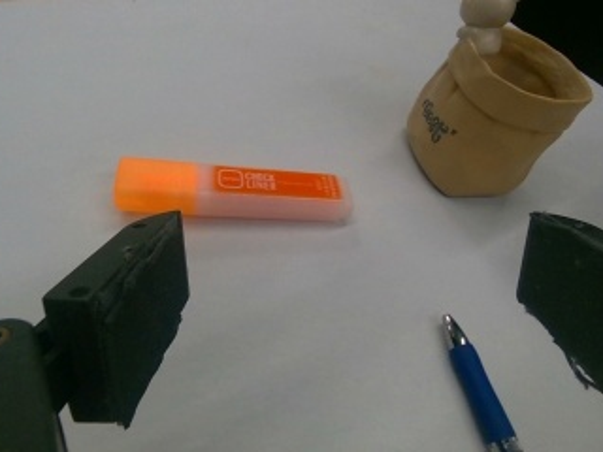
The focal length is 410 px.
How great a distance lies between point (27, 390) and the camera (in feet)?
0.171

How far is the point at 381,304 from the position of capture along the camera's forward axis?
19.3 cm

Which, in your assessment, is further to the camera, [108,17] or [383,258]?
[108,17]

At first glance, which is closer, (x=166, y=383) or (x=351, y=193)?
(x=166, y=383)

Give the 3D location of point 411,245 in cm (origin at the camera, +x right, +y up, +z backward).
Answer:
(6.0, -1.1, -22.1)

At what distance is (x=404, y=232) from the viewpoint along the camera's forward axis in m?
0.225

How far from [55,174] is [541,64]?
27.5cm

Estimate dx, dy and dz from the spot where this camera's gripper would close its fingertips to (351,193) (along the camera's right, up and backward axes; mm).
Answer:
(17, 21, -126)

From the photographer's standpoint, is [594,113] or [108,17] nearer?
[108,17]

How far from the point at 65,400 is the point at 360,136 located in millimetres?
238

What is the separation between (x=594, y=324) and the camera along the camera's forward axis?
0.076 metres

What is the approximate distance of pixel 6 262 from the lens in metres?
0.170

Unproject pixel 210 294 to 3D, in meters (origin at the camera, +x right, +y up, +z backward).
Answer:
(-0.040, -0.030, -0.179)

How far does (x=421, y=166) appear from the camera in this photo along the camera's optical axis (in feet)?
0.870

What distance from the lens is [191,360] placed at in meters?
0.159

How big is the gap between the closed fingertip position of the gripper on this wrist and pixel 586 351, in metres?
0.059

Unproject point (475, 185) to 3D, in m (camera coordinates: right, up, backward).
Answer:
(0.102, 0.024, -0.237)

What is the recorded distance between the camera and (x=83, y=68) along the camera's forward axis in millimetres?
258

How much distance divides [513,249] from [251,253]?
0.499ft

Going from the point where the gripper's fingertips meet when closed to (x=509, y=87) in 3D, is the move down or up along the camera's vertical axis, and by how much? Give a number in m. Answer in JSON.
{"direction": "up", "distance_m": 0.069}

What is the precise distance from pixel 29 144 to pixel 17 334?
18.6cm

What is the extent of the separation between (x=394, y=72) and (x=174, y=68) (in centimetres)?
17.5

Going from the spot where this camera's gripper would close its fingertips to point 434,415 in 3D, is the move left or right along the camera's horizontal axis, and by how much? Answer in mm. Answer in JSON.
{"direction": "right", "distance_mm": 42}

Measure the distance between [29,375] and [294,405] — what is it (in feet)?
0.387

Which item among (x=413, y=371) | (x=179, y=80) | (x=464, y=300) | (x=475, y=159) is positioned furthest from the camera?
(x=179, y=80)

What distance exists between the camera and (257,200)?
0.199 meters

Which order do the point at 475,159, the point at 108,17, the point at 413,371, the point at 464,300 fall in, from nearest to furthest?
1. the point at 413,371
2. the point at 464,300
3. the point at 475,159
4. the point at 108,17
